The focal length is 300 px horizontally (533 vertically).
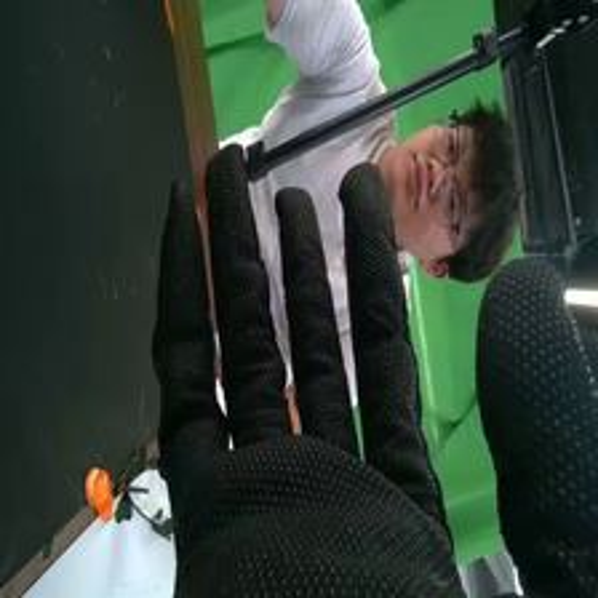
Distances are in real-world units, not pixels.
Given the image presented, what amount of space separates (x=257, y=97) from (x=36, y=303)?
3.967 feet

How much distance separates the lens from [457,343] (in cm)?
132.8

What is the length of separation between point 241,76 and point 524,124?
196.3cm

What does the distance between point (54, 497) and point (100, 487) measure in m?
0.028

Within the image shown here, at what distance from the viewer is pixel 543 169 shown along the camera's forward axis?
80.13 inches

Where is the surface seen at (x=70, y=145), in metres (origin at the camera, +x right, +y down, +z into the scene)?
(-0.149, -0.055, 0.192)

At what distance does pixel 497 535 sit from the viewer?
1.284 m

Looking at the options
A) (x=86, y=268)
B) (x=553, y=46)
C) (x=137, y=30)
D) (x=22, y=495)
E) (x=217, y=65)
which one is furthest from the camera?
(x=553, y=46)

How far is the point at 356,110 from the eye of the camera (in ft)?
1.616

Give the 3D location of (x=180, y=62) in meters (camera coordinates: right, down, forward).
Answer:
(-0.152, -0.165, 0.375)

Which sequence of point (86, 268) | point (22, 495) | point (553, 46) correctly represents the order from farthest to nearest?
point (553, 46) > point (86, 268) > point (22, 495)

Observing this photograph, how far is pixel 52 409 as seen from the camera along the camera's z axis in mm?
156

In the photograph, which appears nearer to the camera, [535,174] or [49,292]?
[49,292]

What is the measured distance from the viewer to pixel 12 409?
13.8 centimetres

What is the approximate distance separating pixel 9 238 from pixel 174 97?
0.230 m

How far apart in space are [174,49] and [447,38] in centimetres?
120.3

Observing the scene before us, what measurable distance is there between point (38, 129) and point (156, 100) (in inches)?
5.79

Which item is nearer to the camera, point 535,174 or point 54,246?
point 54,246

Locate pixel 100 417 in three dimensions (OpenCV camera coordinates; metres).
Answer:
(-0.125, 0.042, 0.186)

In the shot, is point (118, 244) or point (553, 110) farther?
point (553, 110)

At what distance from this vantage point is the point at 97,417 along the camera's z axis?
0.604 feet

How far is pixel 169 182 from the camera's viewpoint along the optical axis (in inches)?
12.30

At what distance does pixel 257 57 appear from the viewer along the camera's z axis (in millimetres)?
1270
